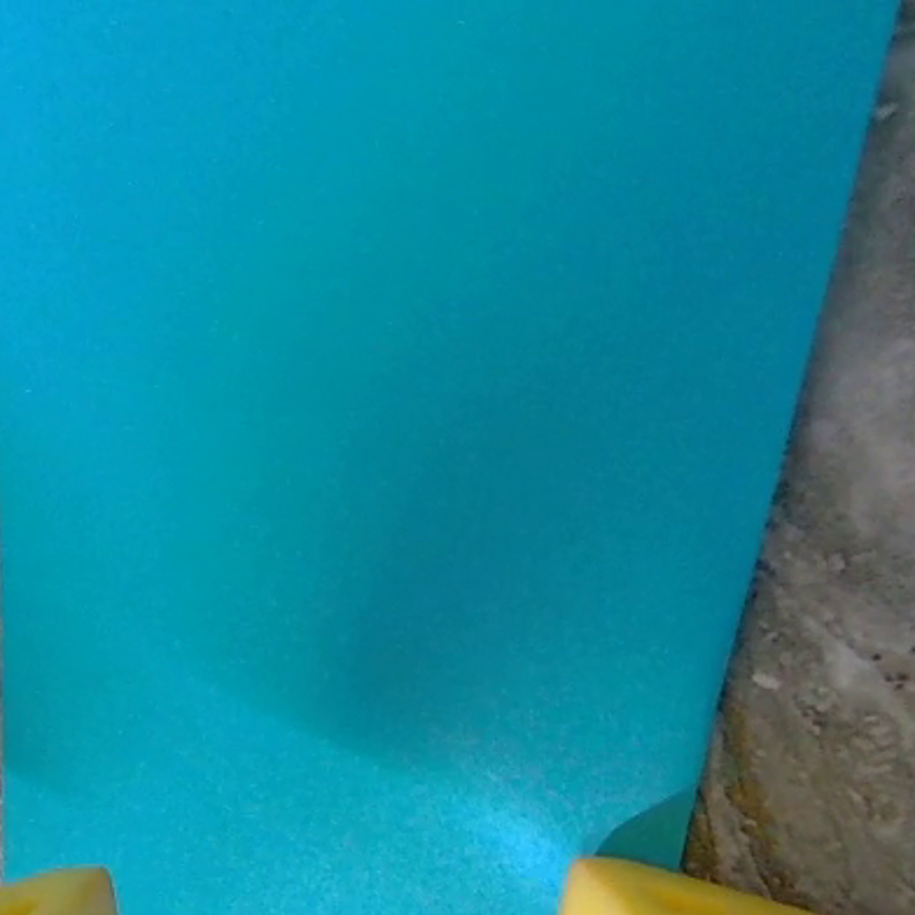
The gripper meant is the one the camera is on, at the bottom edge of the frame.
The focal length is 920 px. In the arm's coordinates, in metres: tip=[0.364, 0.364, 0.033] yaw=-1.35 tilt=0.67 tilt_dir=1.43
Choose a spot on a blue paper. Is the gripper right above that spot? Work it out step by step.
Blue paper: at (404, 468)
Where the gripper would land: (410, 855)
Error right in the picture ≈ 0.002 m
Error up in the picture ≈ 0.045 m
Picture right, in the arm's axes = (cos(yaw), sin(yaw)) = (cos(-1.35), sin(-1.35)) = (0.219, -0.976)
Picture up, in the arm's axes = (-sin(yaw), cos(yaw)) = (0.976, 0.219)
Move = error right × picture right + error up × picture up = 0.002 × (0.219, -0.976) + 0.045 × (0.976, 0.219) = (0.044, 0.008) m
Goal = tip + move = (0.364, 0.364) + (0.044, 0.008) = (0.408, 0.372) m
Distance to move = √(0.044² + 0.008²) = 0.045 m
Lined up (within 0.02 m)? 0.045 ≥ 0.02, so no
